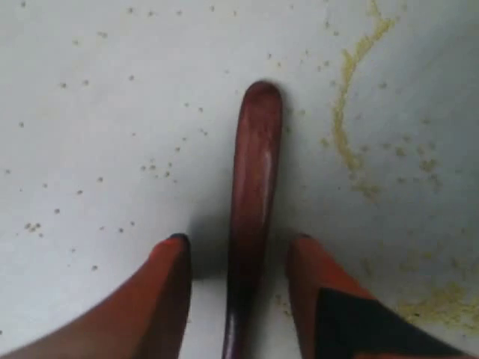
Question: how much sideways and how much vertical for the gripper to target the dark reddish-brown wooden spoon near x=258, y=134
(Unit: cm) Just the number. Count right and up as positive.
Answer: [+0.4, +4.0]

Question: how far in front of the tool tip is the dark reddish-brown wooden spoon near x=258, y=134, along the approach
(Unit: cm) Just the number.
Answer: 0.8

